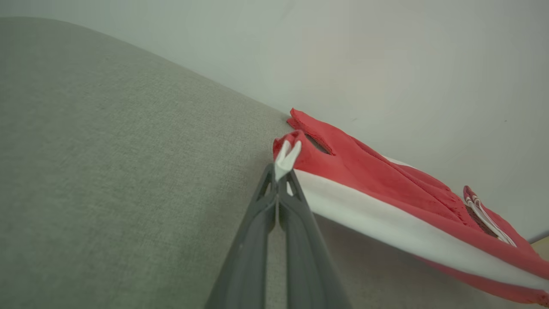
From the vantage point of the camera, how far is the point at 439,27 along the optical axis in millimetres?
413

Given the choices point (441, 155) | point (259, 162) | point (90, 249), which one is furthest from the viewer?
point (441, 155)

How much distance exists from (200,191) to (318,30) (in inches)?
16.35

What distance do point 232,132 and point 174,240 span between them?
0.443 feet

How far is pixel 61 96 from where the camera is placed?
0.170 metres

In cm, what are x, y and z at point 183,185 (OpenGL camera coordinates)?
(-7.0, -1.7, -16.2)

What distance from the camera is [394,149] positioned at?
0.608 meters

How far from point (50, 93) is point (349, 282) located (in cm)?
29.7

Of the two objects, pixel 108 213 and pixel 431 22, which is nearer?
pixel 108 213

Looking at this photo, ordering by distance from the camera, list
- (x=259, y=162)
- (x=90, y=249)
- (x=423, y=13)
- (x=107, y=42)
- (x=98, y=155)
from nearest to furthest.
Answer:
(x=90, y=249) < (x=98, y=155) < (x=259, y=162) < (x=107, y=42) < (x=423, y=13)

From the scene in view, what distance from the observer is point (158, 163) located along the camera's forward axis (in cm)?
16.5

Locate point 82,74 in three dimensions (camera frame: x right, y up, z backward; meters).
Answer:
(-0.193, 0.091, -0.202)

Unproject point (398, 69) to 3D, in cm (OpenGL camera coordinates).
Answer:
(28.4, 21.6, -46.7)

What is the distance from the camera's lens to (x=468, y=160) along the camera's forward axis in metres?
0.632

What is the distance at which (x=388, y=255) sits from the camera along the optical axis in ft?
0.693

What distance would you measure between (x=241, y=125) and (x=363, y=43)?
35.6 centimetres

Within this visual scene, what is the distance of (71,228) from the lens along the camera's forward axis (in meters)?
0.113

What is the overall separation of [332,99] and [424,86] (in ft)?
0.732

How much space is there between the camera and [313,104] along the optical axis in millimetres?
519

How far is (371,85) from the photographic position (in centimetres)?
48.9

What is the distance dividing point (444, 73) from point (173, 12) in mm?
607

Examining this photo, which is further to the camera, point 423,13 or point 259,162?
point 423,13

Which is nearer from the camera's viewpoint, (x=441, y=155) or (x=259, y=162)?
(x=259, y=162)
